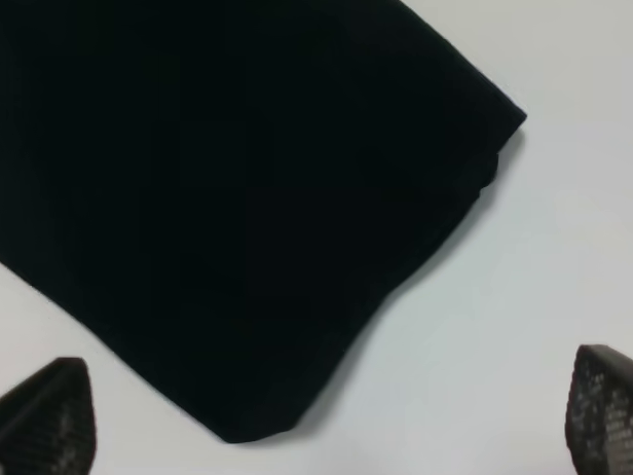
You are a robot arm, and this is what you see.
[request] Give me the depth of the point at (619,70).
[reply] 34.6 cm.
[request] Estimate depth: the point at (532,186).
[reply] 34.2 cm.
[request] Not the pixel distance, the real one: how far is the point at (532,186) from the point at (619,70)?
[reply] 8.0 cm.
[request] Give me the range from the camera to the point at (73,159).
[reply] 29.3 cm.
